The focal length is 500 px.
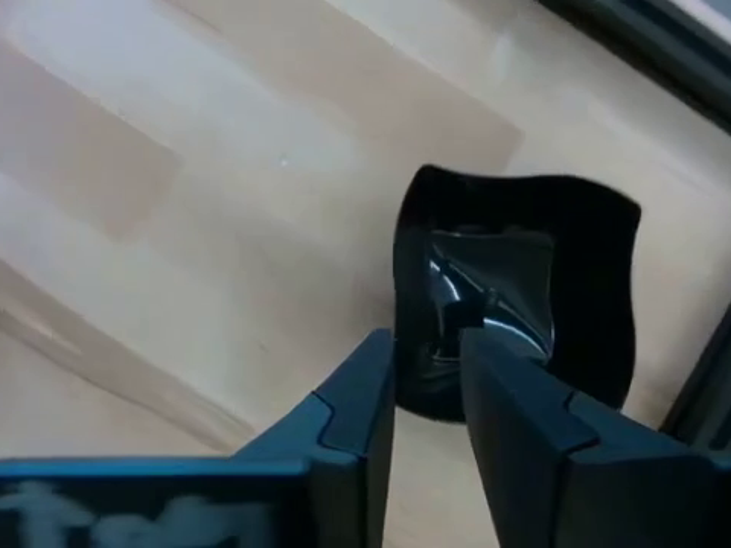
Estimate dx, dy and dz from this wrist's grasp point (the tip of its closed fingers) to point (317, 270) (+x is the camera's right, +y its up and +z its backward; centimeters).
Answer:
(-3.5, 2.0, -9.3)

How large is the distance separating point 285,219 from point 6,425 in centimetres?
13.4

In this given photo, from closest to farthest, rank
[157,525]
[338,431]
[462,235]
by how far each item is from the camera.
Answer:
[157,525] < [338,431] < [462,235]

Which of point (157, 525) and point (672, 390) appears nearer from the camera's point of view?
point (157, 525)

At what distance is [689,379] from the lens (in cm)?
20.2

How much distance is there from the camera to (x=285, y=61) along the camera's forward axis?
8.02 inches

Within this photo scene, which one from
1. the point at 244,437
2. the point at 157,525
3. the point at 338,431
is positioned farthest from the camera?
the point at 244,437

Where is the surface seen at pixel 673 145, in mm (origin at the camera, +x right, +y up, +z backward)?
(133, 55, -204)

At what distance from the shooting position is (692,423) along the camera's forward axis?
0.628 ft

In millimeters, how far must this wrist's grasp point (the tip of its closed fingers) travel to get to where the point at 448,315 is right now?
70

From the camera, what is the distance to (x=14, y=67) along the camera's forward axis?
0.202 meters

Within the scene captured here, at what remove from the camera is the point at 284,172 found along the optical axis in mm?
202

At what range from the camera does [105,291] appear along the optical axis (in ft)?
0.656

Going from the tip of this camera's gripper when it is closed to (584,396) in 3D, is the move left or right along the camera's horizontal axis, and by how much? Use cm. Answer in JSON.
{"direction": "right", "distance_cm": 1.7}

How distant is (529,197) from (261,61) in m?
0.121

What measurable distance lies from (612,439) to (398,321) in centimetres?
11.4

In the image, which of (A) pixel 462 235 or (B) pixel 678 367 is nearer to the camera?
(A) pixel 462 235

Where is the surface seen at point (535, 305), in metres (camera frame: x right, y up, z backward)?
(0.067, -0.012, -0.193)

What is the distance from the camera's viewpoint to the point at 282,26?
8.03 inches

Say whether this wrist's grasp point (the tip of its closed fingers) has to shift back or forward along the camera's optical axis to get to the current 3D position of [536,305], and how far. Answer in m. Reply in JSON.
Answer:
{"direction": "forward", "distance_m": 0.085}

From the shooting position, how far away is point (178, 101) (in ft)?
0.665

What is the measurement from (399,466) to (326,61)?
16.8 centimetres

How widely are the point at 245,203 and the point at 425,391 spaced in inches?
4.05

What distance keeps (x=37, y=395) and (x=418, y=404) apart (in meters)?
0.149

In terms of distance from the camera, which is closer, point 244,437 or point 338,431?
point 338,431

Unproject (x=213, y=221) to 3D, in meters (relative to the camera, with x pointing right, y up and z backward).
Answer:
(-0.060, 0.021, -0.202)

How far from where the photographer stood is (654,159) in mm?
204
